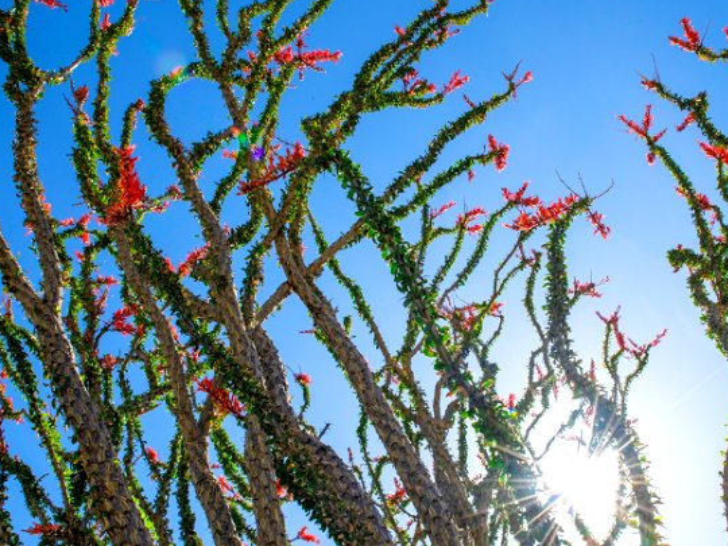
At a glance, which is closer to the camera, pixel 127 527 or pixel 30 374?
pixel 127 527

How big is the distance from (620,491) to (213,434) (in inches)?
223

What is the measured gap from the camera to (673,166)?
9344 mm

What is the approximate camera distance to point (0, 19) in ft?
27.1

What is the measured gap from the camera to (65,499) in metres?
7.63

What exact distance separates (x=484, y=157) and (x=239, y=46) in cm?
303

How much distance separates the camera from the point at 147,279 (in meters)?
7.30

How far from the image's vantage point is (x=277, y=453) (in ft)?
17.9

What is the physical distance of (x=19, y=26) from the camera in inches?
326

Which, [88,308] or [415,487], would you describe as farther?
[88,308]

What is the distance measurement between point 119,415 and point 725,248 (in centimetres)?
734

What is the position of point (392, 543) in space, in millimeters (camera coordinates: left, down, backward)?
(-196, 1814, -5090)

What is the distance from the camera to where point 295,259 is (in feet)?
23.3

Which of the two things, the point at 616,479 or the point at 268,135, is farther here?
the point at 268,135

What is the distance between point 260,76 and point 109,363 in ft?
13.5

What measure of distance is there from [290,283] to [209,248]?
47.3 inches

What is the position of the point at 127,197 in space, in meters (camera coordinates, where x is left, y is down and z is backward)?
(1.98, -0.63, -6.72)

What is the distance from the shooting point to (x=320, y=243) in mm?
9612

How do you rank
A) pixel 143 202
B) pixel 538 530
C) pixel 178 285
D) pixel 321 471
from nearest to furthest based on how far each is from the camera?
1. pixel 538 530
2. pixel 321 471
3. pixel 178 285
4. pixel 143 202

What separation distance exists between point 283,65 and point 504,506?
5.66 m

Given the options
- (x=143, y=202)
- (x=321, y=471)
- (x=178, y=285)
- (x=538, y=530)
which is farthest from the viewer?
(x=143, y=202)

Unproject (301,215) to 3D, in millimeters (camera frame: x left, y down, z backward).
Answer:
(612, -569, -7803)

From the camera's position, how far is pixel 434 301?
545 centimetres
